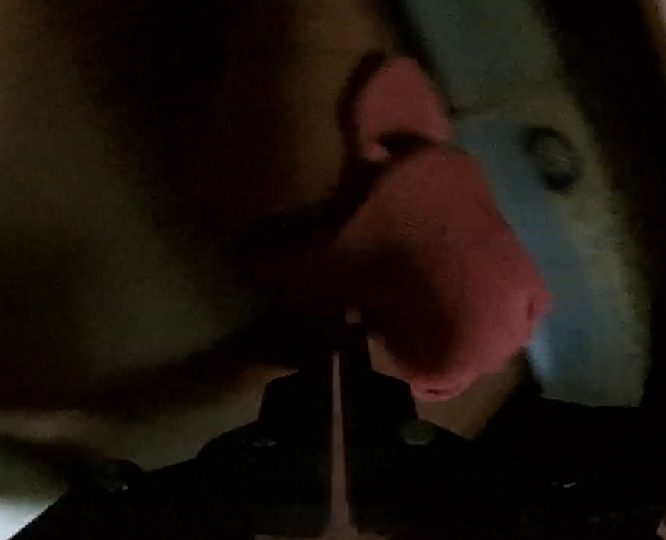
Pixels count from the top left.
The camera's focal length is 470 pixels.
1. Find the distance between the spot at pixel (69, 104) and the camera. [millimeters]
92
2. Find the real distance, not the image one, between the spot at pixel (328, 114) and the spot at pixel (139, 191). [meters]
0.061
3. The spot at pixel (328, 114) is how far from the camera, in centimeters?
13.4
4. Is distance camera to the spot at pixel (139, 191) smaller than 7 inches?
Yes
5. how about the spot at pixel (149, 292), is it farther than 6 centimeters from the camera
Yes
